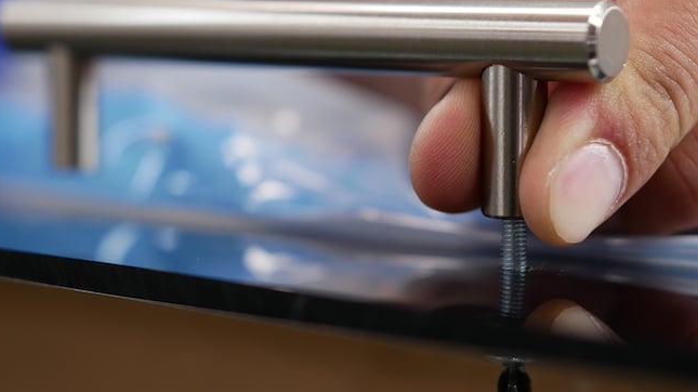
Input: Say the depth of the stainless steel bar handle @ 324,47.
Output: 278 mm
